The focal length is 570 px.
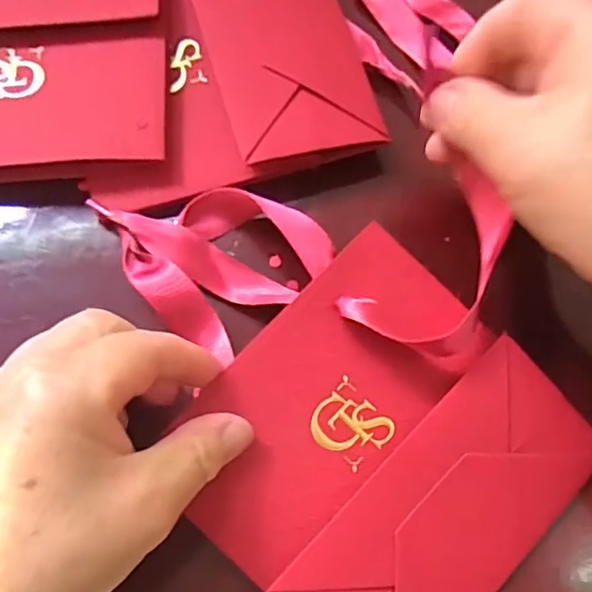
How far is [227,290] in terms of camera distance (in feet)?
0.840

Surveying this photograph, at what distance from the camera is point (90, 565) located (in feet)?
0.500

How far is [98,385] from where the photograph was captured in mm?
172

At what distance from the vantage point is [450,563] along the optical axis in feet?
0.665

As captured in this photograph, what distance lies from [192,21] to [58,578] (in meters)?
0.264

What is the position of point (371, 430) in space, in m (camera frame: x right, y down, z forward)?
(0.031, 0.055, 0.222)

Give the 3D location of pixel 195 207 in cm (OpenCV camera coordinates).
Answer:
(-4.4, -3.6, 27.1)

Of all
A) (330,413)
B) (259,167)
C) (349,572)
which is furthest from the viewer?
(259,167)

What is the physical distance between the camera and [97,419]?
0.557ft

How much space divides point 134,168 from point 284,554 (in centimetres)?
18.6

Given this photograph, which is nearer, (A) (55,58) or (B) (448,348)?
(B) (448,348)

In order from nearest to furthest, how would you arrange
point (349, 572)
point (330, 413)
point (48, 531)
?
point (48, 531) < point (349, 572) < point (330, 413)

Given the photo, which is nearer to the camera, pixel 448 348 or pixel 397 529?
pixel 397 529

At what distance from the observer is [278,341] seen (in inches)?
8.99

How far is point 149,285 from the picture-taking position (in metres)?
0.246

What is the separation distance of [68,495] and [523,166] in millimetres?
178

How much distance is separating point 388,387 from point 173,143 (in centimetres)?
15.3

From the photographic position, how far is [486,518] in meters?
0.209

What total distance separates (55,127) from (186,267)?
3.72 inches

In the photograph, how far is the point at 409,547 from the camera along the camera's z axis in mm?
200

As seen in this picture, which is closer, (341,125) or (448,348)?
(448,348)

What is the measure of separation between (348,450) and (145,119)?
0.175m

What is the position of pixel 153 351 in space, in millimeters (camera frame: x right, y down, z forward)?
(-48, 20, 195)
